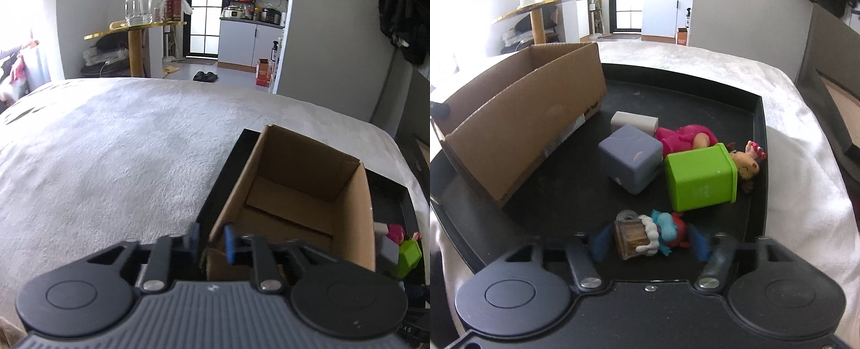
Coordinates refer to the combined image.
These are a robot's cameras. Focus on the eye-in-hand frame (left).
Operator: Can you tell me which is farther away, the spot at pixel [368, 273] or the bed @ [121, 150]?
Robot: The bed @ [121, 150].
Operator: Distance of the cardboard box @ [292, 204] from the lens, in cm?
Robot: 26.0 centimeters.
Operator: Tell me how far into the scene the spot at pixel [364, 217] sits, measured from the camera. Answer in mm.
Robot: 165 millimeters.
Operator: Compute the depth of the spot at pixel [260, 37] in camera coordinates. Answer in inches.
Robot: 79.3 inches.
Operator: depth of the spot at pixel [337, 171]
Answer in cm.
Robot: 23.2 centimeters.
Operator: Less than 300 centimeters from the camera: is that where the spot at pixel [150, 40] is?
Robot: Yes.
